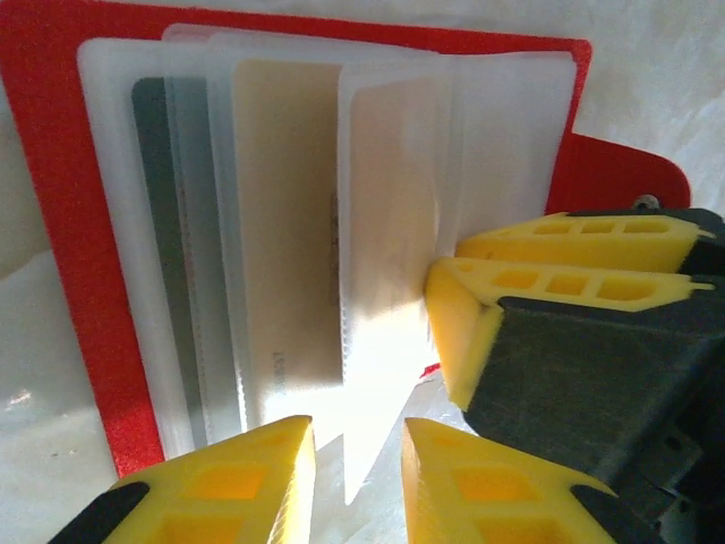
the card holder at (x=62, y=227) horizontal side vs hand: Left
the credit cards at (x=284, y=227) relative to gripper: 0.016 m to the left; 0.039 m up; 0.022 m forward
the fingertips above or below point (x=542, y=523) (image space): Above
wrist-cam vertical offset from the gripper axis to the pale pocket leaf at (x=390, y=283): 0.017 m up
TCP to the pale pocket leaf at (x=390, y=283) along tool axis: 0.038 m
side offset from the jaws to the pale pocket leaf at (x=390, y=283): 0.008 m to the right
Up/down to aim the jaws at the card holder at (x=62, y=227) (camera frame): Up
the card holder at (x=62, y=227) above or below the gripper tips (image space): Above
